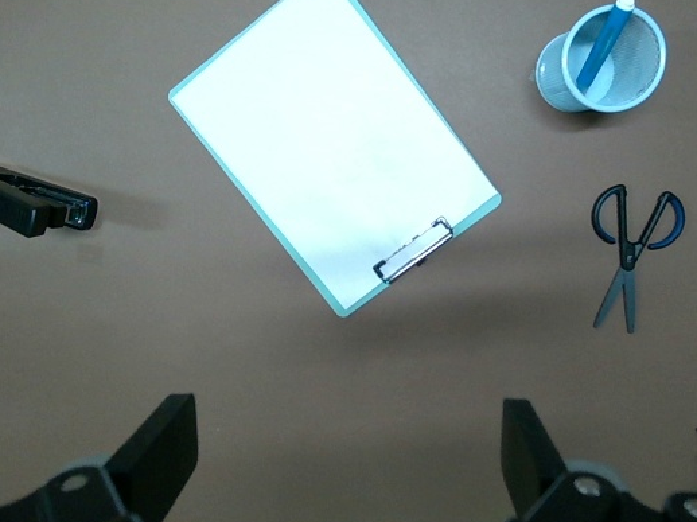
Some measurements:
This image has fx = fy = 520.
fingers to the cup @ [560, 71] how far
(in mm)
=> Roughly 387 millimeters.
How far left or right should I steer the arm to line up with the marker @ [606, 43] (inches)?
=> Right by 8 inches.
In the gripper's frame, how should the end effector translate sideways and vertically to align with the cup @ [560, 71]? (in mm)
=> Right by 166 millimeters, then up by 157 millimeters.
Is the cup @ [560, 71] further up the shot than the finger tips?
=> Yes.
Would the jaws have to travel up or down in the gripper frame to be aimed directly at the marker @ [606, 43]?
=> Up.
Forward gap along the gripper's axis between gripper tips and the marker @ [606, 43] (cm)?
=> Roughly 31 centimeters.
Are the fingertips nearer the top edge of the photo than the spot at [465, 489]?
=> Yes.
